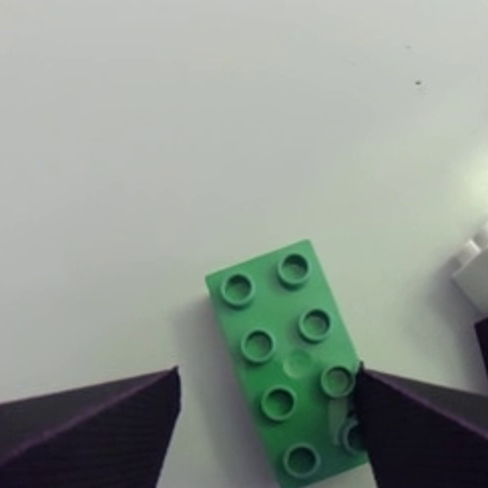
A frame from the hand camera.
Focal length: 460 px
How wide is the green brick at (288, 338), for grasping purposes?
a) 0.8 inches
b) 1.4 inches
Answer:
b
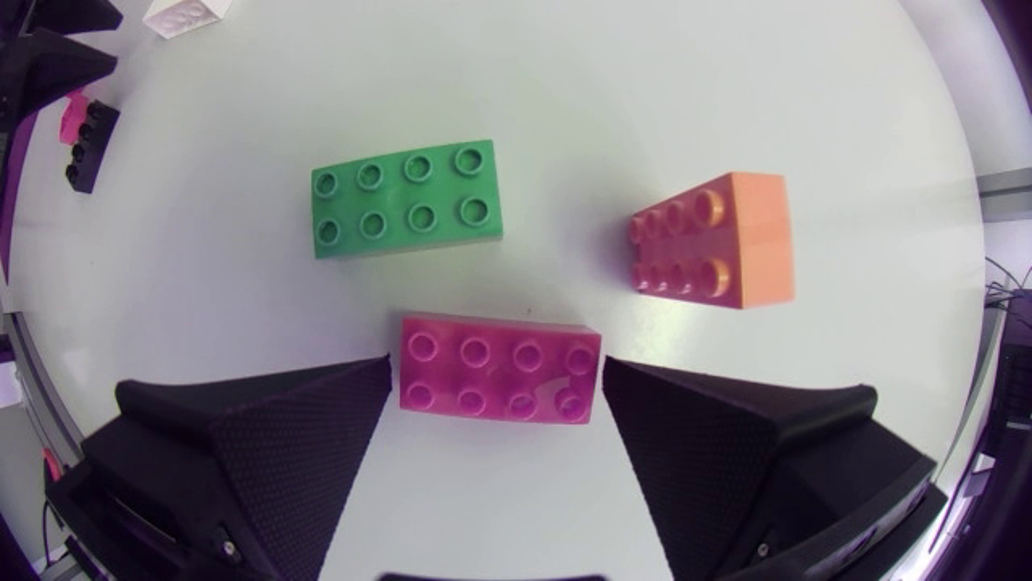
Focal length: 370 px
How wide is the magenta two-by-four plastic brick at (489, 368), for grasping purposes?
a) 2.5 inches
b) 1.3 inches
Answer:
b
